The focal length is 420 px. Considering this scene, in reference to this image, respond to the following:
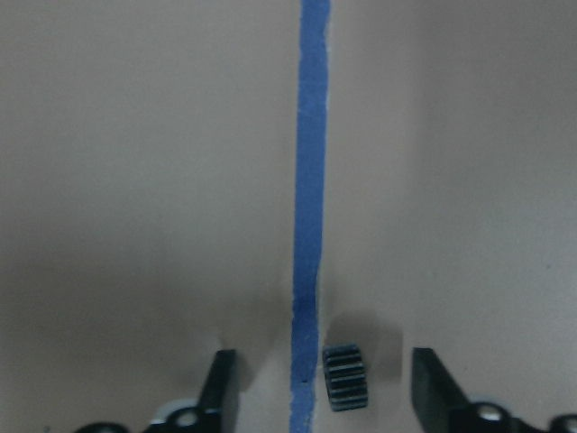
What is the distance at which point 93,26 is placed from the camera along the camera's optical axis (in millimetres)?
133

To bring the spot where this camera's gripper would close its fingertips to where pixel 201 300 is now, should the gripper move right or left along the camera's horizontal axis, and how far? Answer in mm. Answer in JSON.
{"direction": "left", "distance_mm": 44}

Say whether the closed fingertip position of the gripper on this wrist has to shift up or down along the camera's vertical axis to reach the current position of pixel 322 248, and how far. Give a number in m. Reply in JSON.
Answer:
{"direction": "up", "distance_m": 0.047}

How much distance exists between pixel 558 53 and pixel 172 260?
0.150 meters

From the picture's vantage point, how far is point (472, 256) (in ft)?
0.495

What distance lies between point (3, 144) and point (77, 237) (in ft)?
0.126

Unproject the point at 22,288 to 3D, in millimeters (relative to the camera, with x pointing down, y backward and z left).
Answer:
(24, -145, 93)

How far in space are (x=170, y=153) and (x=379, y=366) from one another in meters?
0.107

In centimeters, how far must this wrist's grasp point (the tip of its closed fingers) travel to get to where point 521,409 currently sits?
7.8

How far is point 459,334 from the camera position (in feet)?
0.509

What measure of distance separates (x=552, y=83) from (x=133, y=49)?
5.55 inches

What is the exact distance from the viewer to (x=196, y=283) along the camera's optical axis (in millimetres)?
147

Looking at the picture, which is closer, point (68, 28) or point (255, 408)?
point (68, 28)

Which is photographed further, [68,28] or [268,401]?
[268,401]

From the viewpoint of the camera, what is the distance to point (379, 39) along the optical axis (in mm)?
138

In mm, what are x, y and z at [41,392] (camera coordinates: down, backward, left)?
(63, -151, 91)

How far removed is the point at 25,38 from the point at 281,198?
9.7 centimetres

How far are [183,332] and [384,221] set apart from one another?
0.082 metres

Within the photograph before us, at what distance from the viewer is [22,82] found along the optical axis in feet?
0.443

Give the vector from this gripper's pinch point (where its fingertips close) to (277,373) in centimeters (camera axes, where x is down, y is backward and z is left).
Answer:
(0.0, 0.6, 1.7)

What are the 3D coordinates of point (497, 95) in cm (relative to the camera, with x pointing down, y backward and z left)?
(-4.2, -14.3, -7.0)

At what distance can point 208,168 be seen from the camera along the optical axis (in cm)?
14.2

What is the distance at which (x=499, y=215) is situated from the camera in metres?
0.149

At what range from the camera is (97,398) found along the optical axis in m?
0.152
